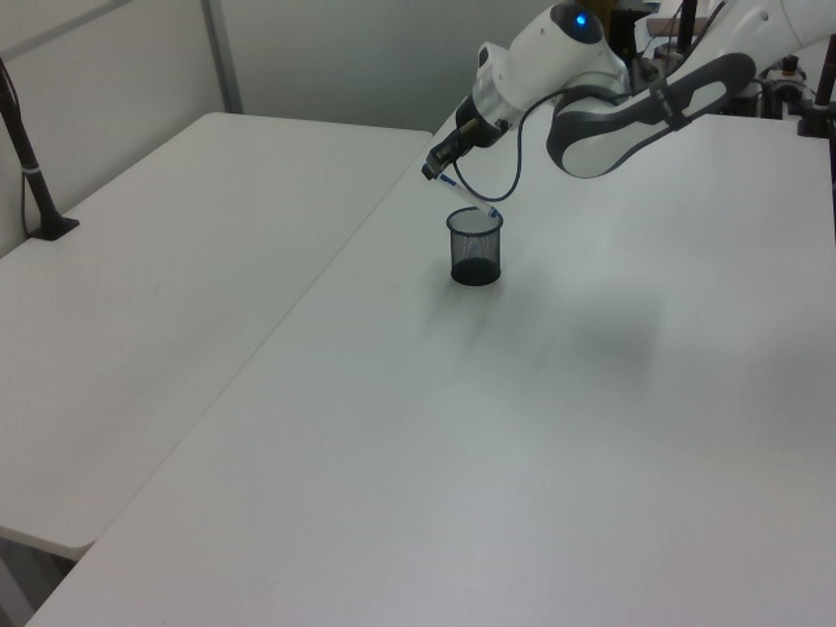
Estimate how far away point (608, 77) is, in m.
1.027
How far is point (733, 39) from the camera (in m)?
0.897
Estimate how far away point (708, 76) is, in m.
0.911
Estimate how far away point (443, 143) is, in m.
1.193
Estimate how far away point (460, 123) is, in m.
1.136
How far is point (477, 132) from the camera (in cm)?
112.5
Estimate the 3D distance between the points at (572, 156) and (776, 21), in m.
0.267
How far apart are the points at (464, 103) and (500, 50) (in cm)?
9.2
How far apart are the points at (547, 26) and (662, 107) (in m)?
0.173
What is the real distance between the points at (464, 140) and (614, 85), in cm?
22.6
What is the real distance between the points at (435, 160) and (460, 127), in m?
0.061
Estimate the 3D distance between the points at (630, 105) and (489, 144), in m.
0.241
